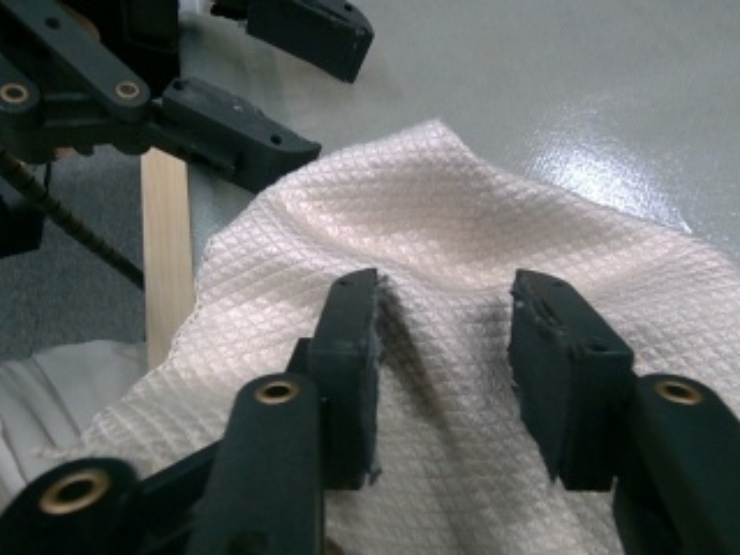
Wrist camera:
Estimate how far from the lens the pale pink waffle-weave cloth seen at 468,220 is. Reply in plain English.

The camera sees the pale pink waffle-weave cloth seen at 468,220 at a depth of 11.6 cm.

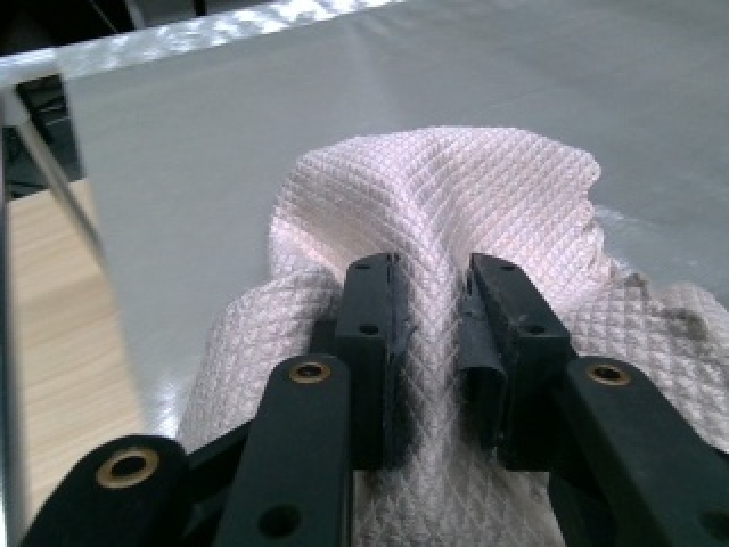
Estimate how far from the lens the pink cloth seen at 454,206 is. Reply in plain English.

The camera sees the pink cloth seen at 454,206 at a depth of 12.7 cm.

